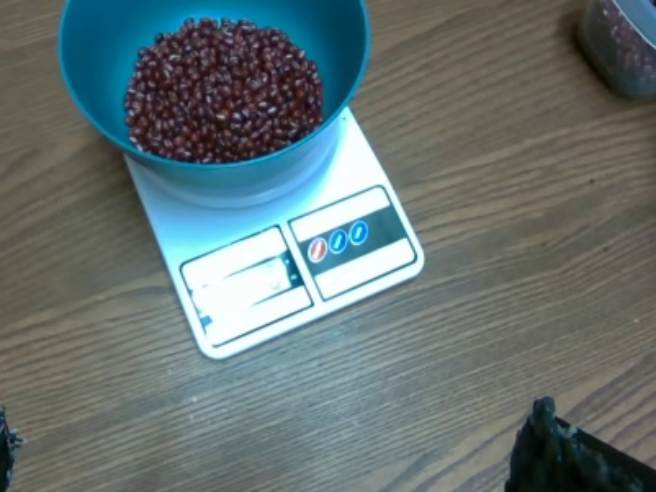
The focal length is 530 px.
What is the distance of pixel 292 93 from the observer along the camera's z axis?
333 millimetres

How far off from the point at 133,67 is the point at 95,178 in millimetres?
80

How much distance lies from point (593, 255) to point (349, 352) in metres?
0.179

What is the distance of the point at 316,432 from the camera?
1.036 feet

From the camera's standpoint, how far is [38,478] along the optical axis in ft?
0.940

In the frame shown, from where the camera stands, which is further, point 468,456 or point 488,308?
point 488,308

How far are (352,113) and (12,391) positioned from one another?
0.292 metres

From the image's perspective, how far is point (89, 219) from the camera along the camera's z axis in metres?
0.341

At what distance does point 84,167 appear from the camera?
35.3cm

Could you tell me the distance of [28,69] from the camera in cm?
37.3

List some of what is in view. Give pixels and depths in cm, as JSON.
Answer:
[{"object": "scale", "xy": [301, 265], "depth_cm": 33.0}, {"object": "bowl", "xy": [92, 40], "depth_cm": 29.2}]

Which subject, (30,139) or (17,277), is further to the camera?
(30,139)

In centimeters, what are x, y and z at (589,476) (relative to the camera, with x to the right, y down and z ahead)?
(3.7, 3.3, 7.9)

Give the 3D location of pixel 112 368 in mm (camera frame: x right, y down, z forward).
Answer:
(-132, 75, 312)

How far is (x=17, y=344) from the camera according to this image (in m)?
0.309

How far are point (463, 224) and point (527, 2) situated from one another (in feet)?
0.679

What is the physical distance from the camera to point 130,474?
29.4cm

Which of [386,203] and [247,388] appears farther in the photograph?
[386,203]
